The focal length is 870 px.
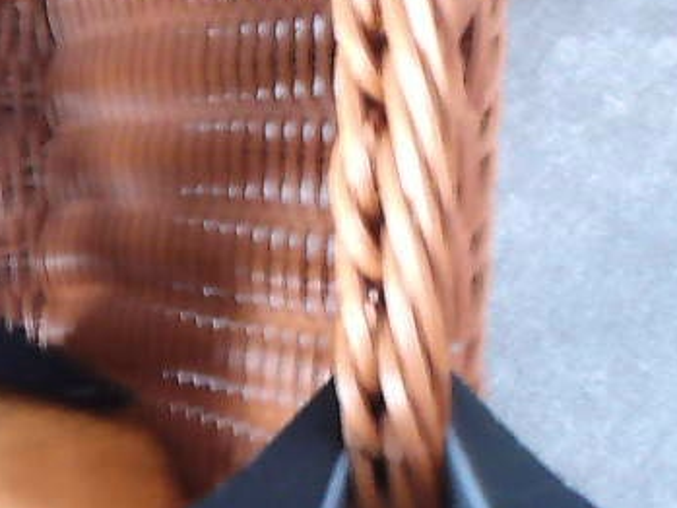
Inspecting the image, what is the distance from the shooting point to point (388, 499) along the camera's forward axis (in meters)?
0.103

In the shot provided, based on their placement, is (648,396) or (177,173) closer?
(177,173)

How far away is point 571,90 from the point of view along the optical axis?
30.4cm

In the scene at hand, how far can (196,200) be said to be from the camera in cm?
21.1

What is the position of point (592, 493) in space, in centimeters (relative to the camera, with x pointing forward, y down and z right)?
(29.0, 8.0, 8.5)

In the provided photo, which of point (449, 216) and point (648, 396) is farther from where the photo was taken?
point (648, 396)

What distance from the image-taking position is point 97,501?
193 millimetres

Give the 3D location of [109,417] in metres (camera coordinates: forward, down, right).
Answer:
(0.219, 0.039, -0.055)

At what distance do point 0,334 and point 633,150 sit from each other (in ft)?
0.666

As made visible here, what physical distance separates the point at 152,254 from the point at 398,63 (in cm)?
13.4

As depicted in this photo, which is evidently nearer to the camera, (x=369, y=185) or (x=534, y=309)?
(x=369, y=185)

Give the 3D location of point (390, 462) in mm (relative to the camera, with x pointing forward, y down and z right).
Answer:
(102, 24, 6)

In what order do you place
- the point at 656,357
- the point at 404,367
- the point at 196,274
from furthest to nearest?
the point at 656,357
the point at 196,274
the point at 404,367

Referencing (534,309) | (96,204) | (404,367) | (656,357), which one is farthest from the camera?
(534,309)

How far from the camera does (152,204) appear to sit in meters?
0.222

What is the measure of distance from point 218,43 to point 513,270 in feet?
0.488

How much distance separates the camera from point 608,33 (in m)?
0.298

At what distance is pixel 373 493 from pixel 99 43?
17.0 centimetres

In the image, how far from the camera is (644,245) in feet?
0.944

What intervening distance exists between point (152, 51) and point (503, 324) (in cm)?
15.8

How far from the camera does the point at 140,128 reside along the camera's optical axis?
225mm

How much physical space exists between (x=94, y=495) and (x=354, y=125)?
0.123 meters

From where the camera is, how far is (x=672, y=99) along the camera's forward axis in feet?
0.939
